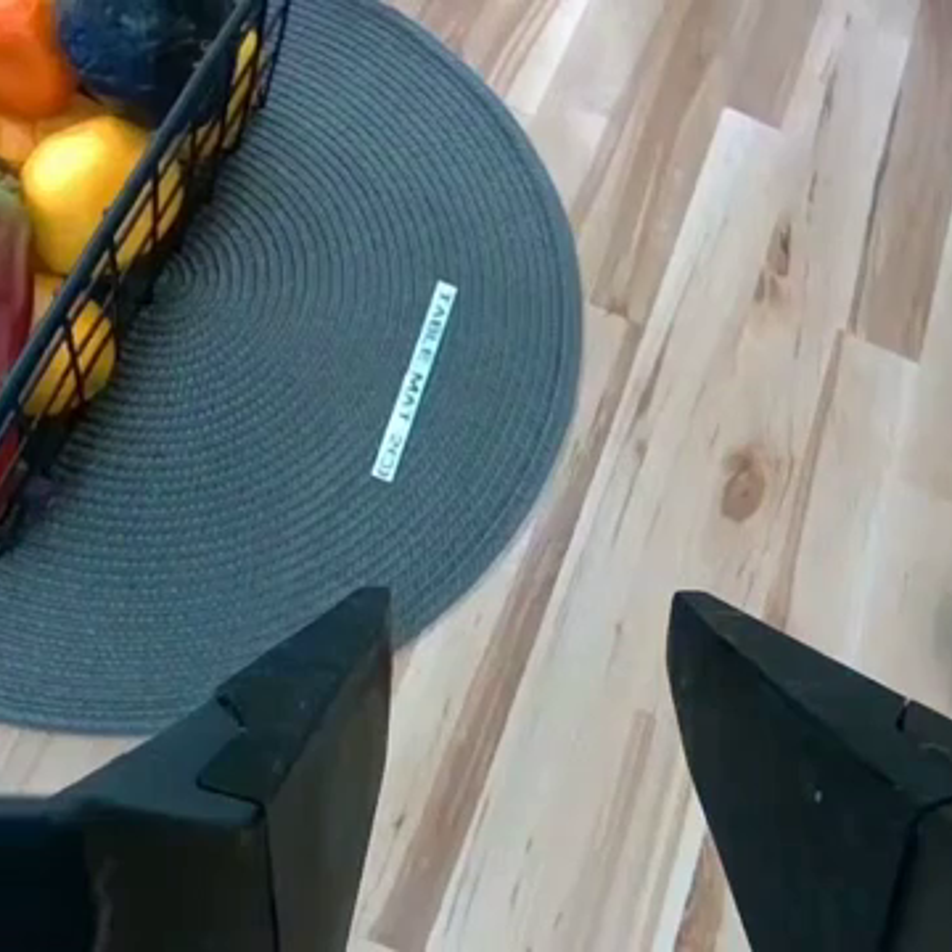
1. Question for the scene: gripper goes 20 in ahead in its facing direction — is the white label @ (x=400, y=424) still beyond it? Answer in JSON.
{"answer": false}
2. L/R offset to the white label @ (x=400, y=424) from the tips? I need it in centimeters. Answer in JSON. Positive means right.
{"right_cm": -3.9}
